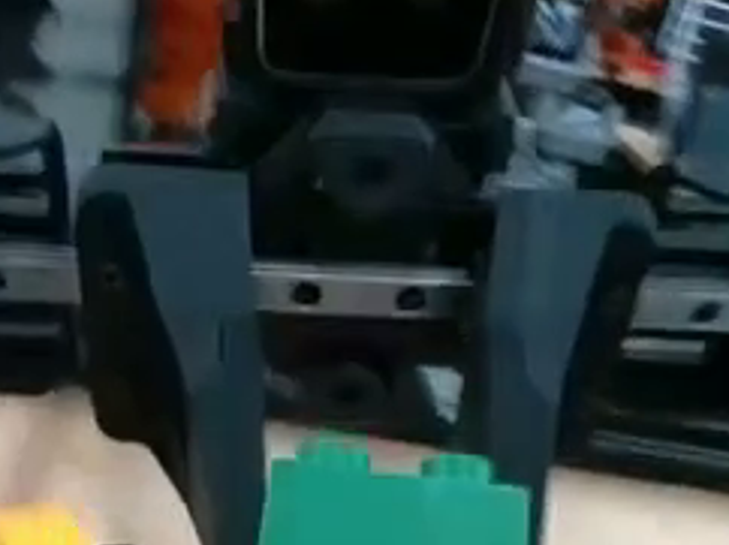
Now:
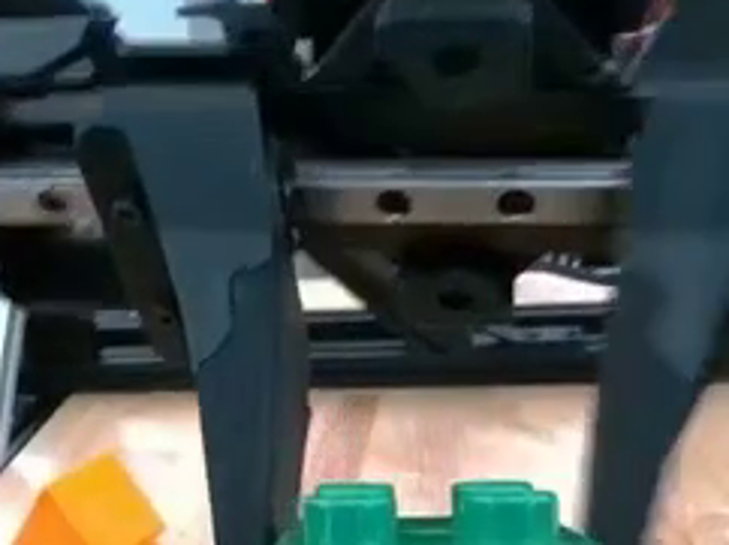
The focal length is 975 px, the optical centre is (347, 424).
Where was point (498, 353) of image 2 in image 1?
hidden
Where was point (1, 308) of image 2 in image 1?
out of view
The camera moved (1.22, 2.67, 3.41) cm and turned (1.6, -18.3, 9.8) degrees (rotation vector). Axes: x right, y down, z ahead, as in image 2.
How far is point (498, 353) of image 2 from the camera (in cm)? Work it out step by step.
Same point in image 1: hidden, so can't triangulate
Estimated depth ≈ 51.9 cm
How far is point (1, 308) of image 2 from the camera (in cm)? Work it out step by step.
Same point in image 1: out of view, so can't triangulate
Estimated depth ≈ 50.2 cm
